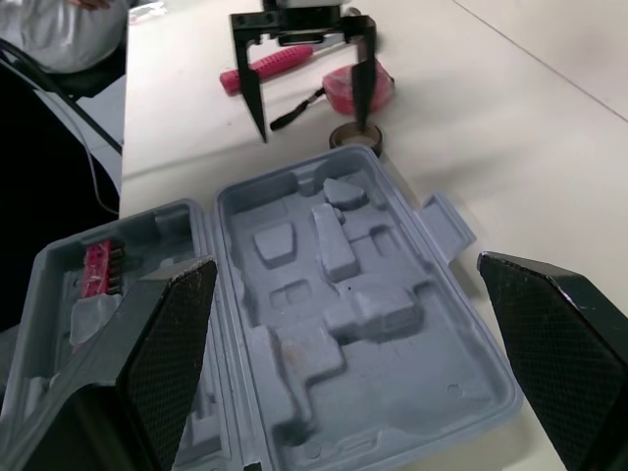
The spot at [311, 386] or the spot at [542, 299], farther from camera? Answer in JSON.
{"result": "spot at [311, 386]"}
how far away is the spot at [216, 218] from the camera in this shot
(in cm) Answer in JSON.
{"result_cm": 26.5}
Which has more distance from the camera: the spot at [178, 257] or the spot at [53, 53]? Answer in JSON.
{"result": "spot at [53, 53]"}
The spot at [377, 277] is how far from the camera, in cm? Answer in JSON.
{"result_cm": 22.6}
